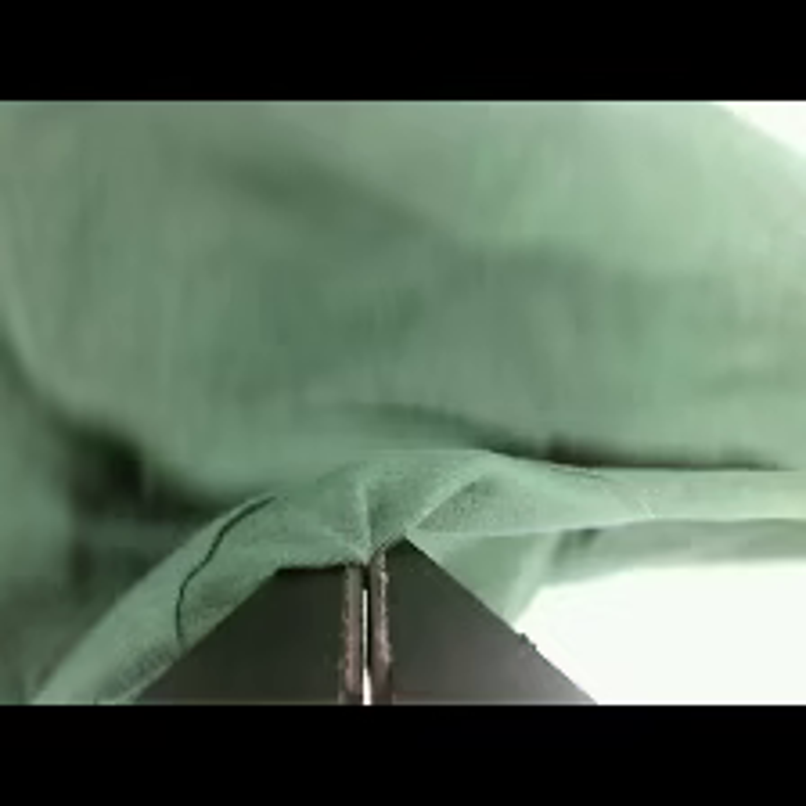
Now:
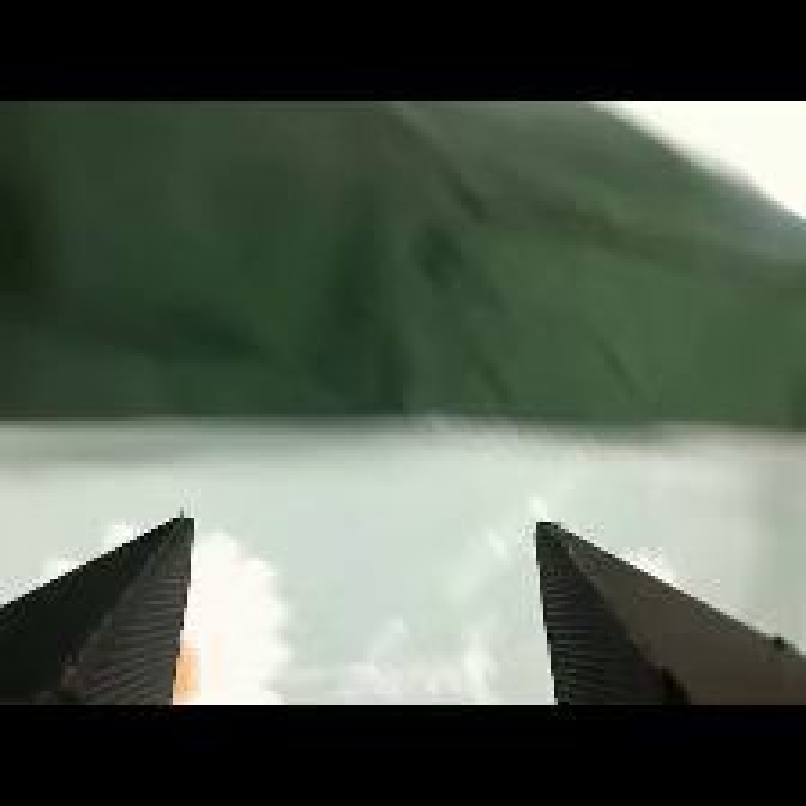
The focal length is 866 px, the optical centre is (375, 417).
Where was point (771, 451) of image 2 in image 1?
out of view
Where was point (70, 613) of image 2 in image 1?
on the gripper
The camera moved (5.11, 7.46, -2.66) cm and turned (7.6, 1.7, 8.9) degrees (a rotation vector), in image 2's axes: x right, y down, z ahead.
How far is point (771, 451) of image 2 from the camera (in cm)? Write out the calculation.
Same point in image 1: out of view, so can't triangulate
Estimated depth ≈ 60.2 cm
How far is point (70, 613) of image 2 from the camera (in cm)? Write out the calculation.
Same point in image 1: it moves with the camera, so can't triangulate
Estimated depth ≈ 8.6 cm
